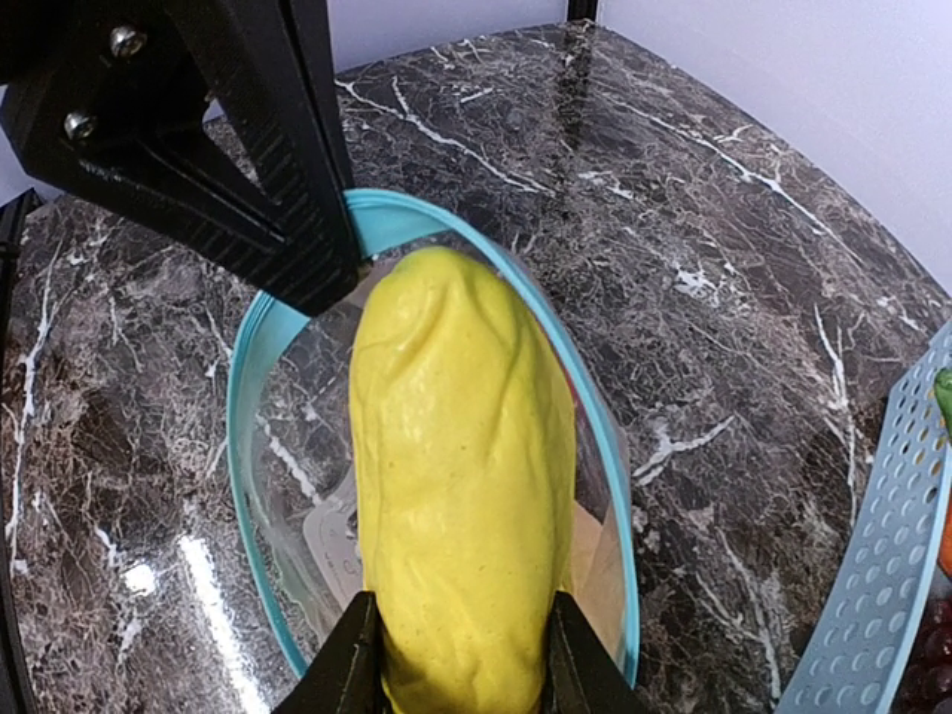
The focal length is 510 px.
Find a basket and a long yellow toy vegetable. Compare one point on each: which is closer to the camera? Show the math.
Basket: pixel (851, 668), depth ≈ 13.2 cm
Long yellow toy vegetable: pixel (461, 397), depth ≈ 7.5 cm
Compare the depths: 7.5 < 13.2
Closer to the camera: long yellow toy vegetable
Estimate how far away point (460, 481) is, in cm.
7.4
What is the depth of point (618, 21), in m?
0.559
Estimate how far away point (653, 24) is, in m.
0.513
